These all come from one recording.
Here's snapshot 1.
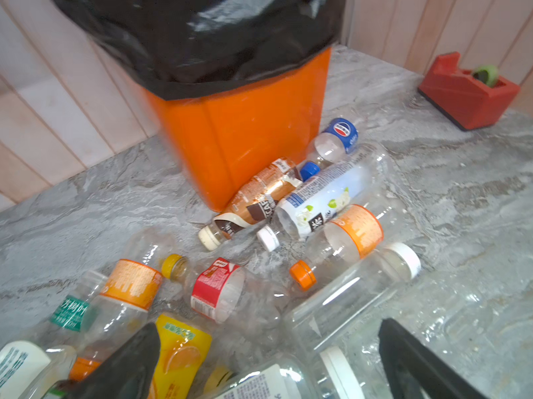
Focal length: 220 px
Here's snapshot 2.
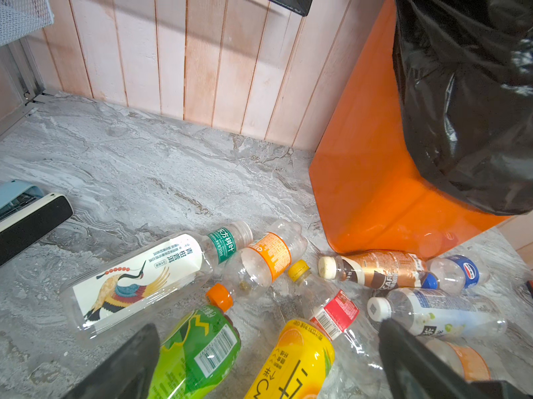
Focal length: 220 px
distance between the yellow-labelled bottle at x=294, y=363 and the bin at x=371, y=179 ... 233 millimetres.
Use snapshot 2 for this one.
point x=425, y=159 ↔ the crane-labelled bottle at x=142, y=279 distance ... 317 millimetres.
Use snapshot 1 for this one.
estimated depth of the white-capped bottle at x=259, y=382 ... 172 millimetres.
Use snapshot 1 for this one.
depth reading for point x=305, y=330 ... 202 millimetres.
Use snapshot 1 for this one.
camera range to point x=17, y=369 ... 213 millimetres.
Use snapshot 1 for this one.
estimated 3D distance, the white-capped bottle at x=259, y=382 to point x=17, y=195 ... 584 millimetres.
